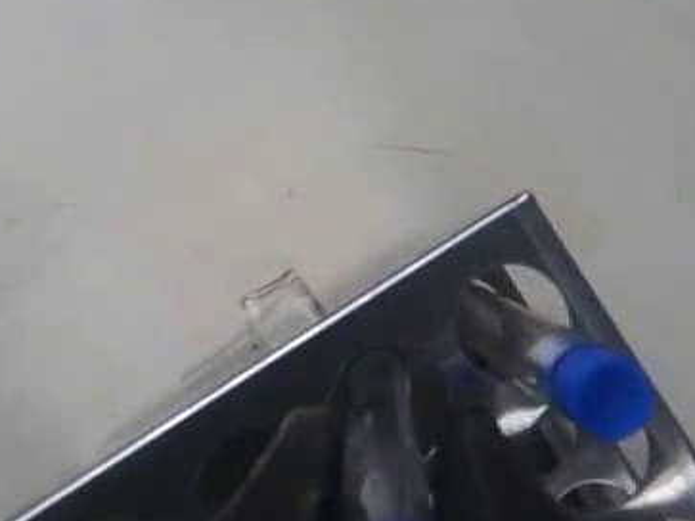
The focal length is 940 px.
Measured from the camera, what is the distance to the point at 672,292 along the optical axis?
10.22 inches

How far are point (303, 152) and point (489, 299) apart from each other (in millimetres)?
101

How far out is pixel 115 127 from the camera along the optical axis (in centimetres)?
24.8

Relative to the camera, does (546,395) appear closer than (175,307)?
Yes

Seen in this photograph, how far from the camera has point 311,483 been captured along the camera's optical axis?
0.096 meters

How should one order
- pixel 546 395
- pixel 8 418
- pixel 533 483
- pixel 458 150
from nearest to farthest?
pixel 533 483
pixel 546 395
pixel 8 418
pixel 458 150

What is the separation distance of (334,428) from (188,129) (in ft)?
0.507

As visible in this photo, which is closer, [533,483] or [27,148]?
[533,483]

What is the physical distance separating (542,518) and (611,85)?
0.198 metres

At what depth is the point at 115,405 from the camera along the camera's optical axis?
240 millimetres

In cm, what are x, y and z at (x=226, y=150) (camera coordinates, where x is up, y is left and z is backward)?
(2.9, 3.2, -25.0)

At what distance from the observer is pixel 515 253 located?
0.166m

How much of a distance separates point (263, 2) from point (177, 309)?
86 mm

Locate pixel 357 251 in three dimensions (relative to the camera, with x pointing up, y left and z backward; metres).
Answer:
(0.002, -0.003, -0.251)

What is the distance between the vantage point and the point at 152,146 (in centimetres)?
24.8

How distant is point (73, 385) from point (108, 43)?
8.9cm

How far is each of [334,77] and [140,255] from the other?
7.0 centimetres

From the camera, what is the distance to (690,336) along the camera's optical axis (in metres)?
0.259

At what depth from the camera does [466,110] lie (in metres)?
0.259

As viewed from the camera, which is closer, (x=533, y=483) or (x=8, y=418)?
(x=533, y=483)

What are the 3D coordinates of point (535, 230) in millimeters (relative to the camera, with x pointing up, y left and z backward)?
(5, -34, -167)

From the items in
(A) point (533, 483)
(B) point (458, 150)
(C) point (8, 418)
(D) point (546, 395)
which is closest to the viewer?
(A) point (533, 483)

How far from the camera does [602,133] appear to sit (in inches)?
10.34
